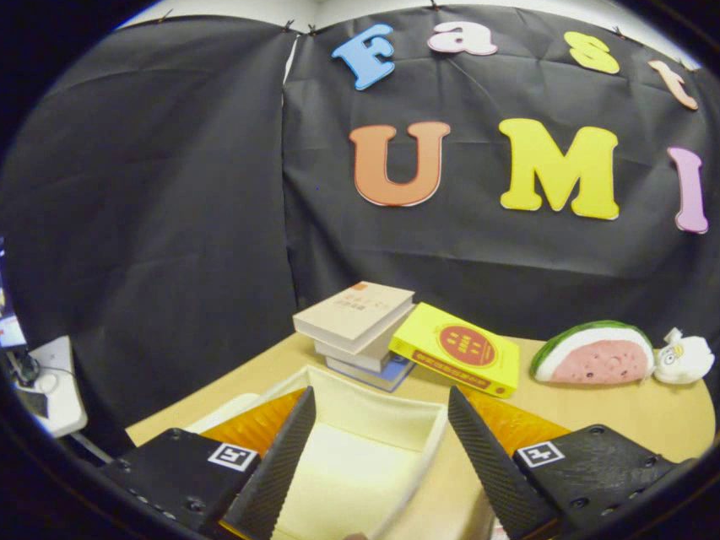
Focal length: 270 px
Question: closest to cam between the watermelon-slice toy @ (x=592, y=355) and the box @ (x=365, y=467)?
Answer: the box

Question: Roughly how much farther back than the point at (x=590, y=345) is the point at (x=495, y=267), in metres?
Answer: roughly 0.345 m

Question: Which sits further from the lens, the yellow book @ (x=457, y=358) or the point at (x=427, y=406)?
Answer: the yellow book @ (x=457, y=358)

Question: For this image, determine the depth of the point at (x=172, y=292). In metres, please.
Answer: roughly 0.742 m

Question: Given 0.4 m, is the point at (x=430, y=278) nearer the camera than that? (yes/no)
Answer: no

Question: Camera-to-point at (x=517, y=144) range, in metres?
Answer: roughly 0.588 m

